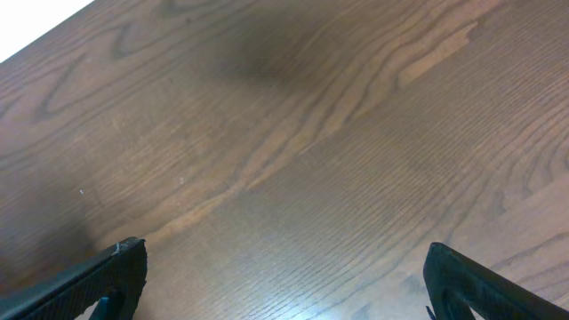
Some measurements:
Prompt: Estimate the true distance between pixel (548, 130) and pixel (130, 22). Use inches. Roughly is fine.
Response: 21 inches

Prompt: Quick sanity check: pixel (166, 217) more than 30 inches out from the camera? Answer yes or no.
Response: no

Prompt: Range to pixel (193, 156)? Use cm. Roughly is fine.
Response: 36 centimeters

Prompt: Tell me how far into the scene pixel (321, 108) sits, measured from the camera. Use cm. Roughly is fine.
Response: 35 centimeters

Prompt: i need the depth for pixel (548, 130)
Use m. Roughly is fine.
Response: 0.32 meters

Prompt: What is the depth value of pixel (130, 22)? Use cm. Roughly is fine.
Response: 40 centimeters

